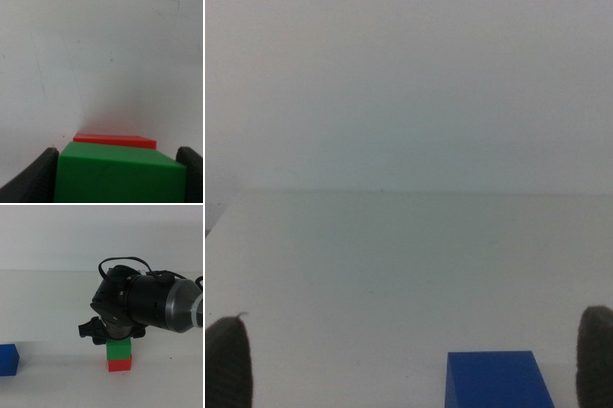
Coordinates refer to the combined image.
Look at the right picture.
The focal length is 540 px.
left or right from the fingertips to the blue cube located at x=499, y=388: right
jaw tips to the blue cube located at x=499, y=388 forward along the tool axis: 13.8 cm
